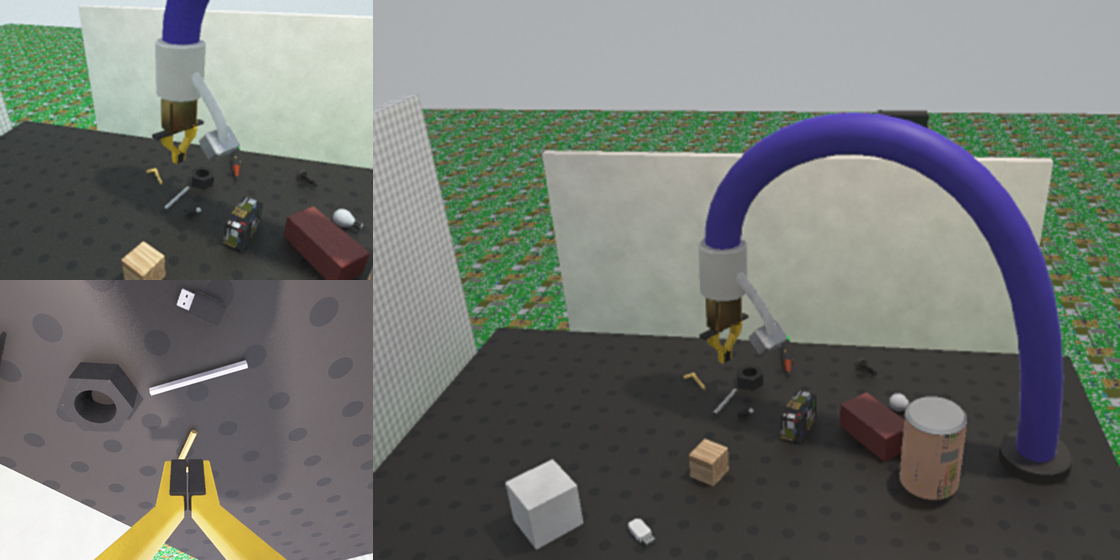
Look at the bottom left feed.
Please estimate how far the nut lies ahead of the gripper tips along its pointing axis. Answer in m. Leave out the unit.
Answer: 0.058
Please estimate how far the hex key lies ahead of the gripper tips along its pointing axis. Answer in m. Leave out the unit.
Answer: 0.065
Please estimate how far the driver bit lies ahead of the gripper tips along its pointing axis. Answer in m. Leave out the unit.
Answer: 0.065
Whether the nut is to the gripper's right.
Answer: nope
side-to-side offset of the driver bit from fingertips
Answer in m. Leave out the unit. Positive means right.
Answer: 0.008
